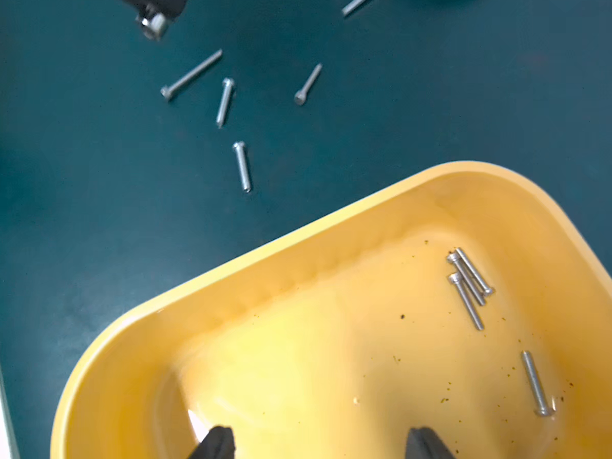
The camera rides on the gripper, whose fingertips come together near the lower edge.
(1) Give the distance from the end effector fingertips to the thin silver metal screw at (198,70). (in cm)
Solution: Around 27.6 cm, I'd say.
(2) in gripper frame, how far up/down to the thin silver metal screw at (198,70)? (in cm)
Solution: It's 8.9 cm up.
